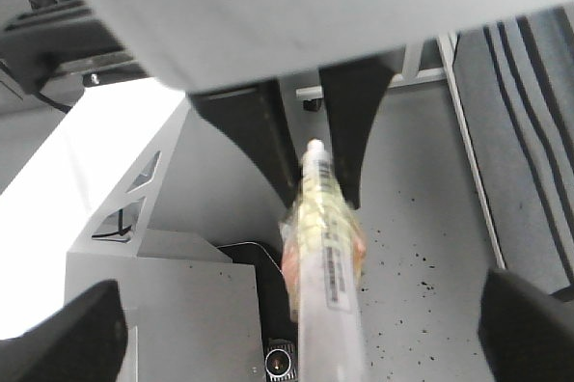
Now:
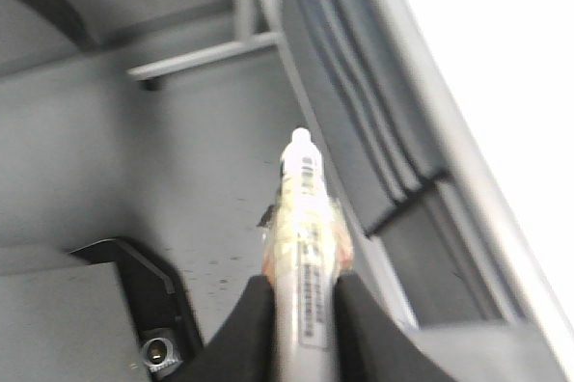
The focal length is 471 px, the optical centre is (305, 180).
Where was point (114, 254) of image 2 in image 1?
[254, 257]
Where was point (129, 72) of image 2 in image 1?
[298, 92]
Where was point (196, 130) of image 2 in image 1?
hidden
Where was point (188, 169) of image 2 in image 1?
hidden
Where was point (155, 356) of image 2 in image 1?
[276, 366]
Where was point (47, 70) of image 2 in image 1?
hidden
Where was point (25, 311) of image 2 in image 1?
[180, 296]
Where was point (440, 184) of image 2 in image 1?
out of view
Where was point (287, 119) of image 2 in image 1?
[441, 157]
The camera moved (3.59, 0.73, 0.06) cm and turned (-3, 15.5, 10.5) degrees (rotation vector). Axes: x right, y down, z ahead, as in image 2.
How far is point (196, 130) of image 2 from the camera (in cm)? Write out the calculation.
In image 1: hidden, so can't triangulate
Depth by eye ~ 117.7 cm
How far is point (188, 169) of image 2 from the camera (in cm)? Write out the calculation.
In image 1: hidden, so can't triangulate
Depth by eye ~ 114.6 cm
